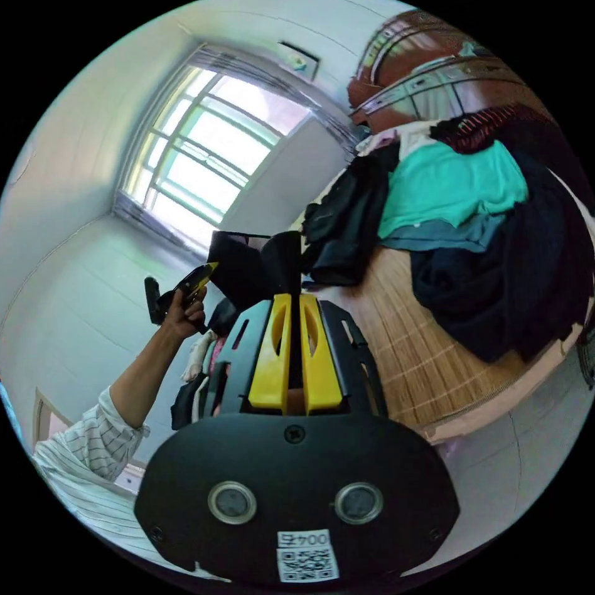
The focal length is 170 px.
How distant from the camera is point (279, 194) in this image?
2075 millimetres

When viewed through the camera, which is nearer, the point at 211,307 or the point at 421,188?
the point at 421,188

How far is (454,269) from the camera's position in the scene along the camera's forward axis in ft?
0.82

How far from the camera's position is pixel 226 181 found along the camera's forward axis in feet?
6.72

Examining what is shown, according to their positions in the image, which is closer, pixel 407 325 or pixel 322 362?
pixel 322 362

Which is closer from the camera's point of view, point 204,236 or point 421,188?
point 421,188

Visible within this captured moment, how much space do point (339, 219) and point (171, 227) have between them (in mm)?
2994

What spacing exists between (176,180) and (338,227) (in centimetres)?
283.7

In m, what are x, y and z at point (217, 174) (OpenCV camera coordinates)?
(-1.118, -1.716, 1.951)

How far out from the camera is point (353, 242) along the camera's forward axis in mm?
566

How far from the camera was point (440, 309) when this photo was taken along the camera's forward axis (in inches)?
10.26

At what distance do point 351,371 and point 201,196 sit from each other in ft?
9.94

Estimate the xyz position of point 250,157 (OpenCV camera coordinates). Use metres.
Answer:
(-0.627, -1.842, 1.837)

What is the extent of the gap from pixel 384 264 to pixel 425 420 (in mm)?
427

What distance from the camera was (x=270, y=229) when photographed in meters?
2.40

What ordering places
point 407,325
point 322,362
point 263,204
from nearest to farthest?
point 322,362
point 407,325
point 263,204

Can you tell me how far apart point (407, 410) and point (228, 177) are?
2814 mm

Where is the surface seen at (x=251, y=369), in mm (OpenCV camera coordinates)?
(-20, 31, 69)

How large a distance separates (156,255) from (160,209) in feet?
2.67

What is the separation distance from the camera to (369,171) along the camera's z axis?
0.67 m

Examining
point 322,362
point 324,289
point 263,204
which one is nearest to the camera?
point 322,362

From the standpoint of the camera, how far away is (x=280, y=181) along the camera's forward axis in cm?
195.8

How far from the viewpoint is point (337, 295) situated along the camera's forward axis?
1.978ft
